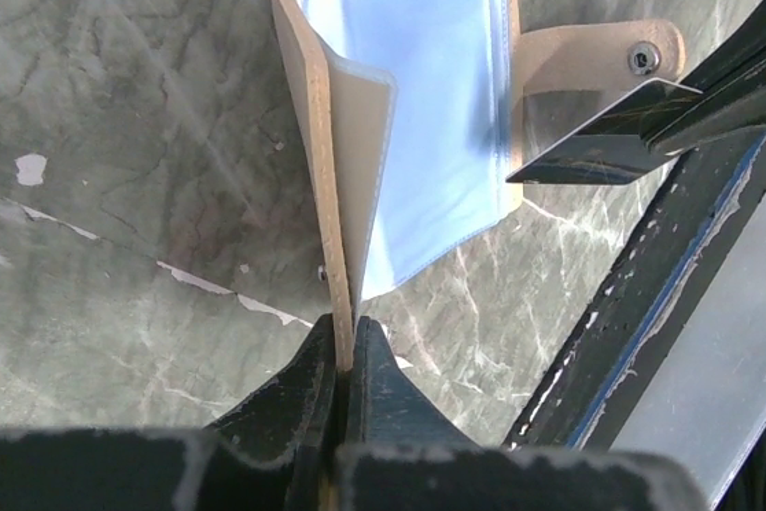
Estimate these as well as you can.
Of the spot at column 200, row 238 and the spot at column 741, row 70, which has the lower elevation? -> the spot at column 200, row 238
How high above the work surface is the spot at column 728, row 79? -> 0.065 m
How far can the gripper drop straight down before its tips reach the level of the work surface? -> 0.041 m
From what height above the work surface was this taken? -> 0.143 m
